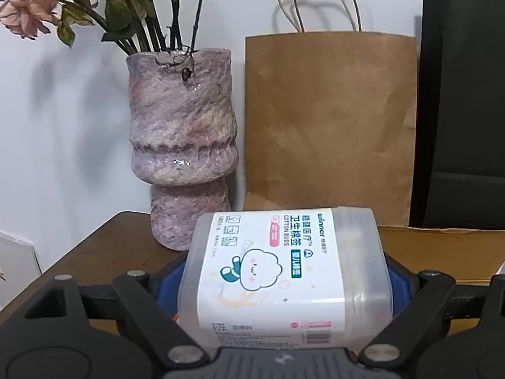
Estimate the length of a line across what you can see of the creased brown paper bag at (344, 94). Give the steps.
Real size ≈ 20.6 cm
Opposite edges: (245, 92), (416, 97)
Apparent size = sqrt((416 - 245)^2 + (97 - 92)^2) = 171 px
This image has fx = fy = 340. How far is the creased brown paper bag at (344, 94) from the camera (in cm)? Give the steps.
Depth = focal length * real size / apparent size = 340 * 20.6 / 171 = 41.0 cm
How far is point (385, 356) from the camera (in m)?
0.058
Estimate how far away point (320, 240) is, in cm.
11.1
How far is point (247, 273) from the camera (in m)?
0.102
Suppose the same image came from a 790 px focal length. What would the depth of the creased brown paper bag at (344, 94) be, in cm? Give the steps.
Depth = focal length * real size / apparent size = 790 * 20.6 / 171 = 95.2 cm
